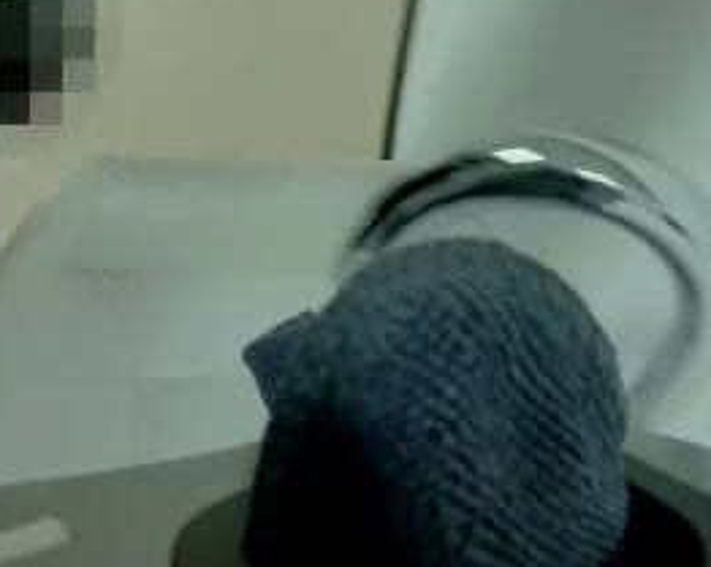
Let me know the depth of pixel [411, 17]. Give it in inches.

about 28.1 inches

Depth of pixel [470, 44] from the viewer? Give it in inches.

about 17.9 inches

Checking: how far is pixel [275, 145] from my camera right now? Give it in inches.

about 34.3 inches

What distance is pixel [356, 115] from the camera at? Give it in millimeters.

about 843 millimeters

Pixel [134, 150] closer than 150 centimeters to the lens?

yes

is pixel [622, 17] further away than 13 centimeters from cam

yes

